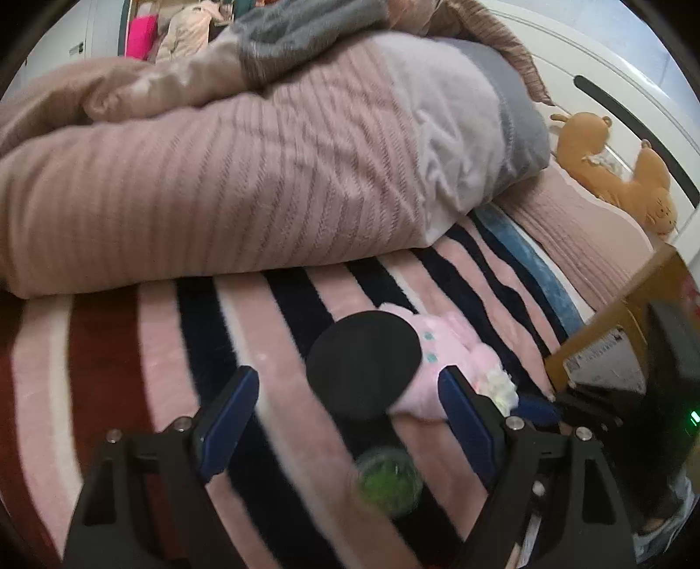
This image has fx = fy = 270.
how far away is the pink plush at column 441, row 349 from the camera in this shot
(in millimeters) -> 153 mm.
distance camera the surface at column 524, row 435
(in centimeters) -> 6.2 cm.
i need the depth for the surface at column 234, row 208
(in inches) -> 5.4 in.
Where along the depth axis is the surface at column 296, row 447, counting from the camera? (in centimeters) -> 13.2 cm.
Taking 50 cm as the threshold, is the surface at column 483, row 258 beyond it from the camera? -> No.
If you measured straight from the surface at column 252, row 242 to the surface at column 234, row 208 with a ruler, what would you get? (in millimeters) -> 26 mm.
